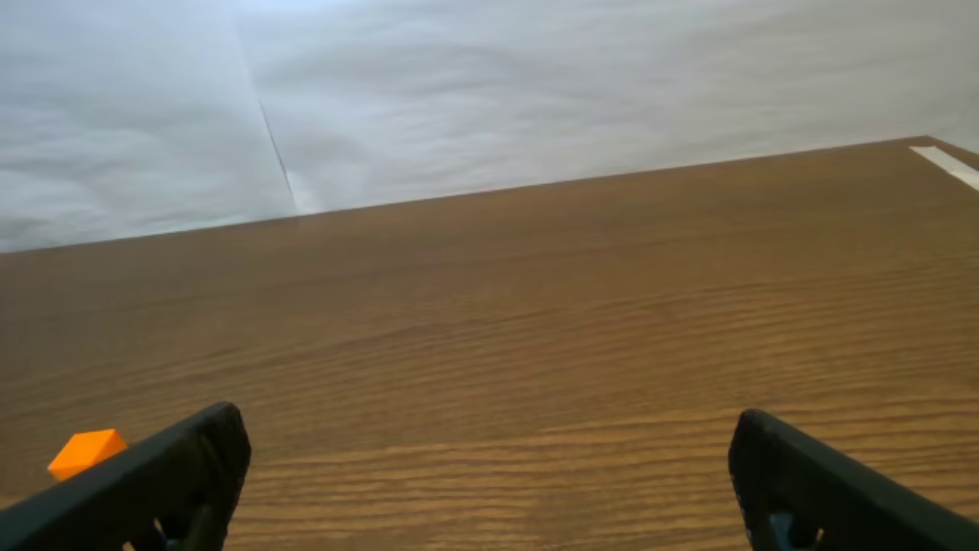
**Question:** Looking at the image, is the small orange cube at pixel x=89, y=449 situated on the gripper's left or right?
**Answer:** Left

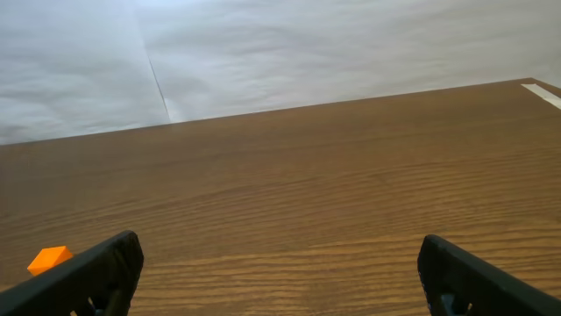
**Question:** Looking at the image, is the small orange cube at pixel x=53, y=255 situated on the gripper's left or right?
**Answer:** Left

